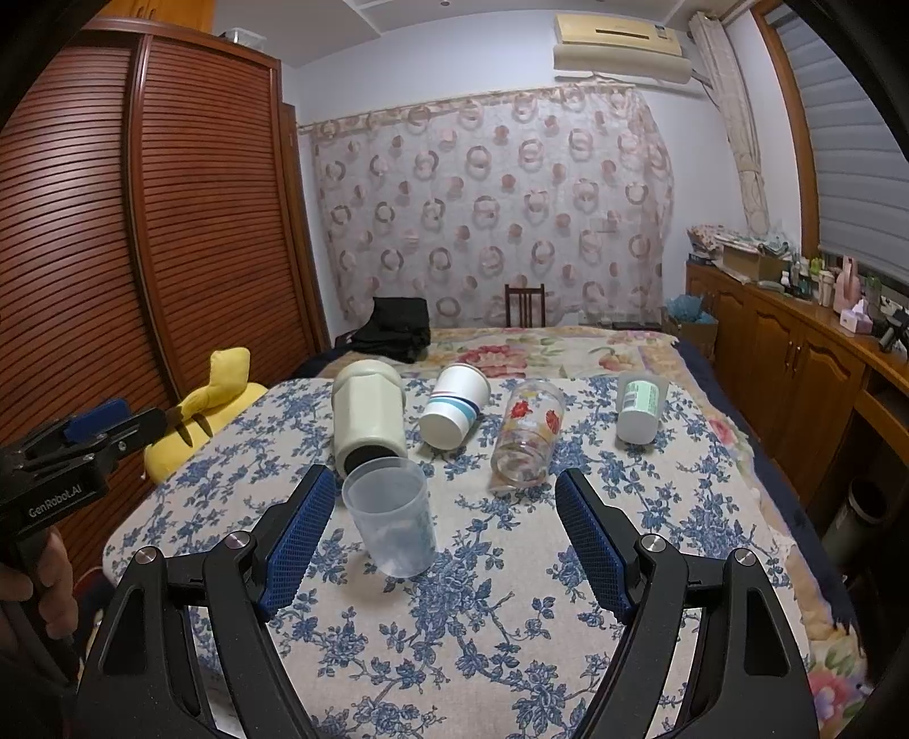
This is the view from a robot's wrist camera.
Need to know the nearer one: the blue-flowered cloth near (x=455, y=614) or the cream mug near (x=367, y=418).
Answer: Of the blue-flowered cloth near (x=455, y=614) and the cream mug near (x=367, y=418), the lower depth value goes to the blue-flowered cloth.
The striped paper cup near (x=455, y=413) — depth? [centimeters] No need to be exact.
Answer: Seen from the camera, the striped paper cup near (x=455, y=413) lies at a depth of 36 cm.
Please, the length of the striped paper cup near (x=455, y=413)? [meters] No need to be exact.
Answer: In real life, the striped paper cup near (x=455, y=413) is about 0.11 m long.
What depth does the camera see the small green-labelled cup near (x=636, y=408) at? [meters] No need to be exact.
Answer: The depth of the small green-labelled cup near (x=636, y=408) is 0.32 m.
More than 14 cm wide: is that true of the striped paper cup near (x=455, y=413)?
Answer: No.
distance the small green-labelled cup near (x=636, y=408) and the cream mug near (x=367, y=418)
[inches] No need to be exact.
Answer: The estimated distance from the cream mug near (x=367, y=418) to the small green-labelled cup near (x=636, y=408) is 11 in.
